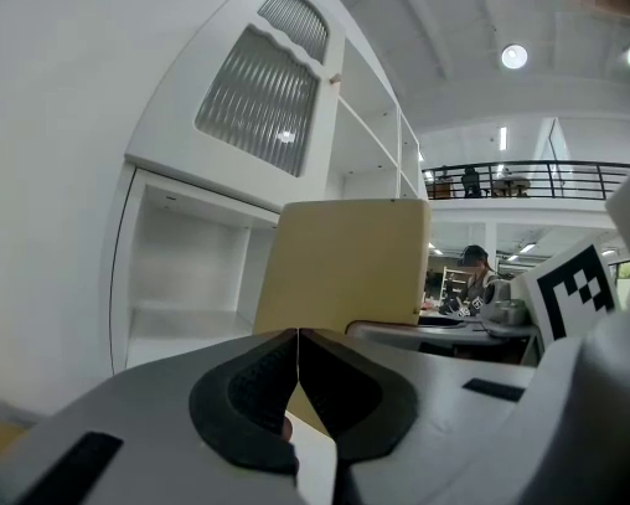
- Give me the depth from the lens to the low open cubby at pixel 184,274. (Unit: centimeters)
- 37.1cm.
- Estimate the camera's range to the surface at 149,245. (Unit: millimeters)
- 308mm.
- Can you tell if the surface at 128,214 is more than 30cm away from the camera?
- No.
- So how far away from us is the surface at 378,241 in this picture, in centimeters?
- 14.8cm.
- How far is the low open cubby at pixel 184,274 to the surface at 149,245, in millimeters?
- 103mm.
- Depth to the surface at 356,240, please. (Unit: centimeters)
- 15.4cm.
